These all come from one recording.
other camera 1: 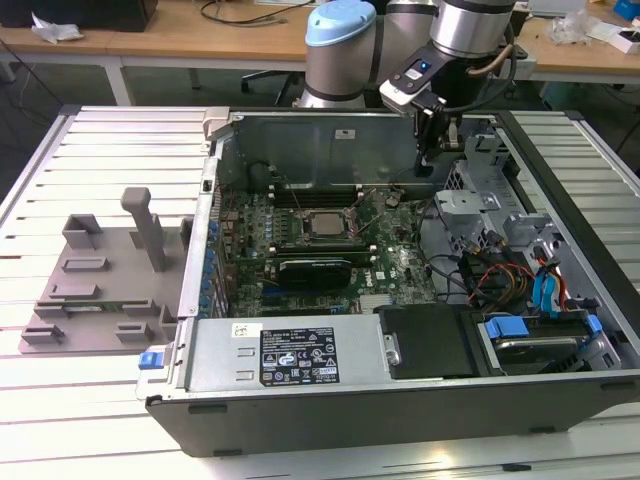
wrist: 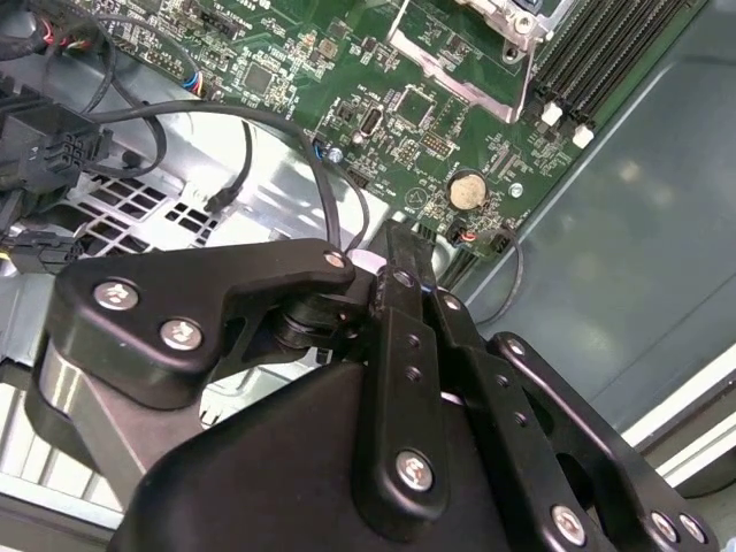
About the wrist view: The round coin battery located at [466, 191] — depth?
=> It's 25.0cm away.
